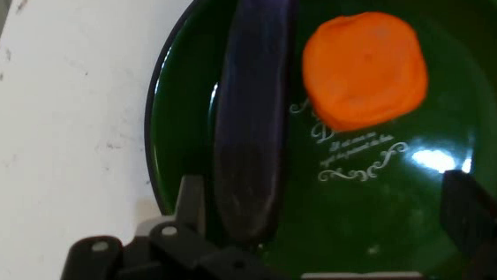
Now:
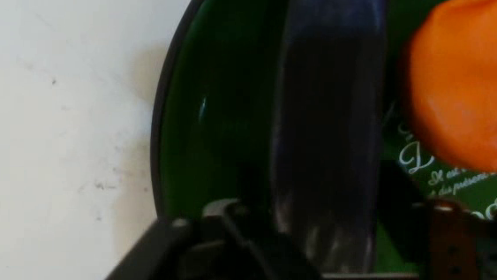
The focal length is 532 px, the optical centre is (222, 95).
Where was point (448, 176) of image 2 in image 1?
[343, 145]
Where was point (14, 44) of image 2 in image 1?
[63, 48]
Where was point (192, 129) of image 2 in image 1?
[174, 104]
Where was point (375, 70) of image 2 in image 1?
[279, 56]
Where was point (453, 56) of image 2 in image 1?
[327, 52]
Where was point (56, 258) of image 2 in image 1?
[75, 196]
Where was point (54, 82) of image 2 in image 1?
[86, 74]
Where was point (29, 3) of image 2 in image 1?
[76, 22]
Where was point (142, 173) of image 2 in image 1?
[140, 138]
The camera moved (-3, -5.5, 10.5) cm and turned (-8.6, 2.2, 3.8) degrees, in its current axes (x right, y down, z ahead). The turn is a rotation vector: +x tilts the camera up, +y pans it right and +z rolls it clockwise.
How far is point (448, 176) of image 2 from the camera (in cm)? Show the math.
Same point in image 1: (343, 145)
Lens distortion: small
With the camera's turn undone = (343, 145) rotated by (8.6, -2.2, -3.8) degrees = (322, 58)
Shift in x = 322 − 448 = -126 px
Pixels from centre = 322 − 222 = 100 px
Depth = (focal length × move right − pixels from centre × move ahead) / shift = (532 × (-3) − 100 × 10.5) / (-126) = (-1596 − 1050) / (-126) = -2646 / (-126) = 21.0 cm
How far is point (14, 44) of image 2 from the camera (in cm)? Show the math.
Same point in image 1: (63, 48)
Lens distortion: small
With the camera's turn undone = (63, 48) rotated by (8.6, -2.2, -3.8) degrees = (31, -23)
Shift in y = -23 − 44 = -67 px
Pixels from centre = -23 − 95 = -118 px
Depth = (focal length × move down − pixels from centre × move ahead) / shift = (532 × (-5.5) − (-118) × 10.5) / (-67) = (-2926 − (-1239)) / (-67) = -1687 / (-67) = 25.2 cm
